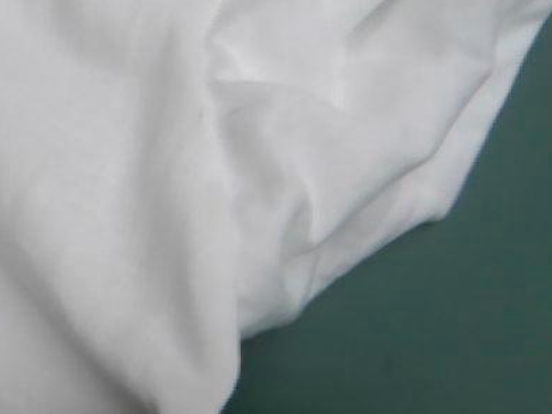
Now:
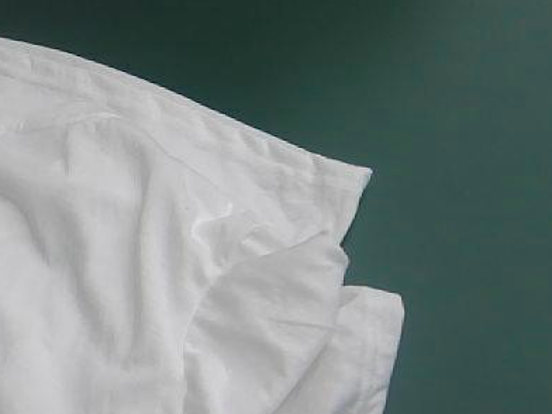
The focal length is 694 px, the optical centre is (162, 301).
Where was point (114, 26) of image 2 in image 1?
out of view
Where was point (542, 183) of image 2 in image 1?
out of view
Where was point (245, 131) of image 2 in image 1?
out of view
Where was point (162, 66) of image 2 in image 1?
out of view
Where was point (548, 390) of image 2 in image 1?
out of view
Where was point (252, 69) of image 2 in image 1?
out of view
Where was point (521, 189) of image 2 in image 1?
out of view
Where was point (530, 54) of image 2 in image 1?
out of view
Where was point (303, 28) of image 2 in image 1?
out of view
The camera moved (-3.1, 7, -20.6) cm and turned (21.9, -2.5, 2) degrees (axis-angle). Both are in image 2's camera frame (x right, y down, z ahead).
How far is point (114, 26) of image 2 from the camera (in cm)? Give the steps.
In image 1: out of view, so can't triangulate
Depth by eye ≈ 47.4 cm
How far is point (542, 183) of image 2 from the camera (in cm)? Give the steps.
In image 1: out of view, so can't triangulate
Depth by eye ≈ 39.4 cm
